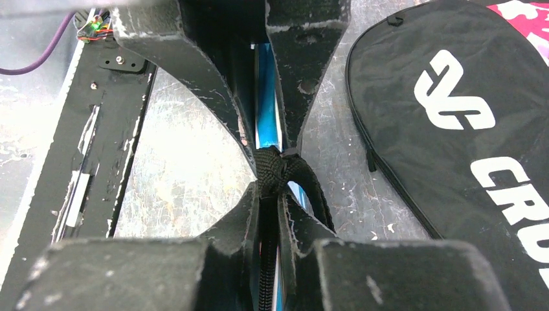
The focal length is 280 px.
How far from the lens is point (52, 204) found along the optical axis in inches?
14.40

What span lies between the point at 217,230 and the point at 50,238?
1.283 feet

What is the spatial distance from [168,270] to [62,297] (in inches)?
0.45

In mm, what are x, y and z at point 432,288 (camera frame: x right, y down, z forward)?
(18, 15, 31)

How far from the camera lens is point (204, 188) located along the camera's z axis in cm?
36.9

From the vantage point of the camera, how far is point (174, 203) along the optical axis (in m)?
0.365

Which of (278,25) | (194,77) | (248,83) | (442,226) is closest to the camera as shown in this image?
(278,25)

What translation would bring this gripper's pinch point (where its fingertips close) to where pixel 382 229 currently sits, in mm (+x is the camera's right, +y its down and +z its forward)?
(140, 75, 202)

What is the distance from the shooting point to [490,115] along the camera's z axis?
0.337m

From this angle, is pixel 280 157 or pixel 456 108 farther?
pixel 456 108

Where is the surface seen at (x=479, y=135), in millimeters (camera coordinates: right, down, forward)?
(250, -25, 336)

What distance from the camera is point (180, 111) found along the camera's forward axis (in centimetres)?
39.7

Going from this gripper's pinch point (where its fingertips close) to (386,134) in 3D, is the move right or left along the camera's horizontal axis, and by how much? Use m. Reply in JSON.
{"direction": "right", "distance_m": 0.148}

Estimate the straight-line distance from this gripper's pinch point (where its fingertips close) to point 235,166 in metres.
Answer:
0.232

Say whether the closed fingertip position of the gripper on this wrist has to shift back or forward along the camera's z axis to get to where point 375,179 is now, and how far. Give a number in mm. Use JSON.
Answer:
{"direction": "forward", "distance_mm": 217}

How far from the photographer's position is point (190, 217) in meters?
0.361

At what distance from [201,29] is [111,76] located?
1.312 feet

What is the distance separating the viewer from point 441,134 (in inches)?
13.60

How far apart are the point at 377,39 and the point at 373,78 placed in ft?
0.184

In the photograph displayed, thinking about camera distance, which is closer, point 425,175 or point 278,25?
point 278,25

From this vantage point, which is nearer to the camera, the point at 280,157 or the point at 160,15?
the point at 160,15

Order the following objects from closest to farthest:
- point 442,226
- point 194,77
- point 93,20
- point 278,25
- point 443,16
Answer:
point 278,25 → point 194,77 → point 442,226 → point 443,16 → point 93,20

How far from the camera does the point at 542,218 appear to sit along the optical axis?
1.014 ft

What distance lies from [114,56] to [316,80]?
0.414m

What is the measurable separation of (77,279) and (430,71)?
41.6 centimetres

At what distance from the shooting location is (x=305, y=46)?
81 mm

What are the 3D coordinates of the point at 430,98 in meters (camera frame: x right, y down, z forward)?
(0.200, -0.074, 0.355)
